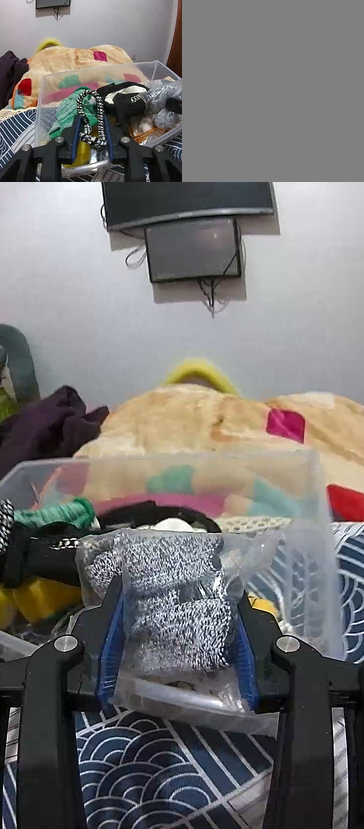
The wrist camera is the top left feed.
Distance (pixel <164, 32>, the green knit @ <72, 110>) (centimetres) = 228.0
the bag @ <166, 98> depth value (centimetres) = 12.6
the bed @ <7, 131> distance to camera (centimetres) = 17.6
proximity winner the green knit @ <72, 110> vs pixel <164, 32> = green knit @ <72, 110>
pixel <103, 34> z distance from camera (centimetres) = 137.3
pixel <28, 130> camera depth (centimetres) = 18.3
